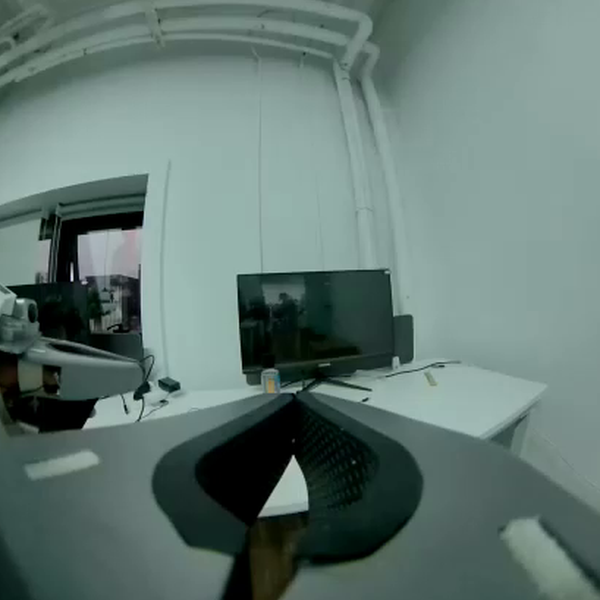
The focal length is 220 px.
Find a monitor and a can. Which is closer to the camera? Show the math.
Monitor: at (314, 323), depth ≈ 80.5 cm
Can: at (272, 379), depth ≈ 61.4 cm
Compare the depths: 61.4 < 80.5
Closer to the camera: can
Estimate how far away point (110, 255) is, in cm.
111.0
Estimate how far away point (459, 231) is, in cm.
90.7
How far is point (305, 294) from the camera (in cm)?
80.8
